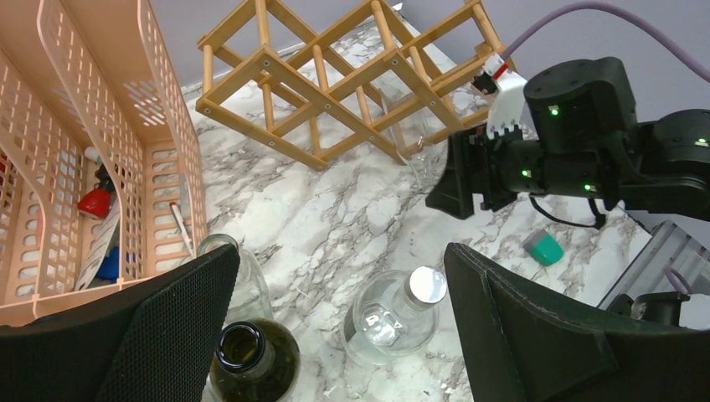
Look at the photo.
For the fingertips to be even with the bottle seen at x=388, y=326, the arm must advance 52 mm.
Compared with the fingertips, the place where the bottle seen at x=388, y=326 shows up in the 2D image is lower.
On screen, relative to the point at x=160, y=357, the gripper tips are higher.
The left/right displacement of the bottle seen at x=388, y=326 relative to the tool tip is 36 mm right.
